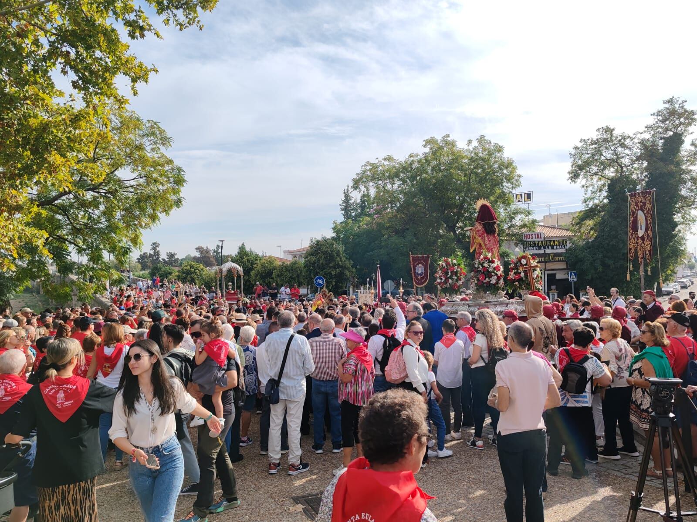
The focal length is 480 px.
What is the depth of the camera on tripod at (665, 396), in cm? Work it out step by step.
Edges: (663, 378), (663, 414)
Physical size ~ 28.4 cm
Size in the image = 414 - 378 = 36 px
Distance = focal length * physical size / size in the image = 480 * 28.4 / 36 = 378.7 cm
